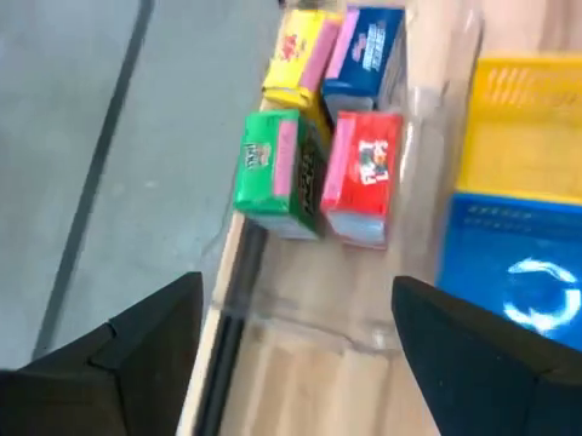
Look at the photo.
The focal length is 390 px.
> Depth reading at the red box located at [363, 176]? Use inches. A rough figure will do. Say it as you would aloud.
Ten inches.
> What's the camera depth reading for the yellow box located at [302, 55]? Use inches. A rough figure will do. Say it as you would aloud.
Eleven inches.
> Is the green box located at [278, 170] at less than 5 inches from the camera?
No.
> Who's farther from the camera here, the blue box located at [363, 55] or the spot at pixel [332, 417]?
The spot at pixel [332, 417].
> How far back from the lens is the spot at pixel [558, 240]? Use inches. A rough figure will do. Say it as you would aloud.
Thirteen inches.
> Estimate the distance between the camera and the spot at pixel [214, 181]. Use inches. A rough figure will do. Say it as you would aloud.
Fifty-six inches.
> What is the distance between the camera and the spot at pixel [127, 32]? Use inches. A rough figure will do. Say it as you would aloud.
Sixty-eight inches.
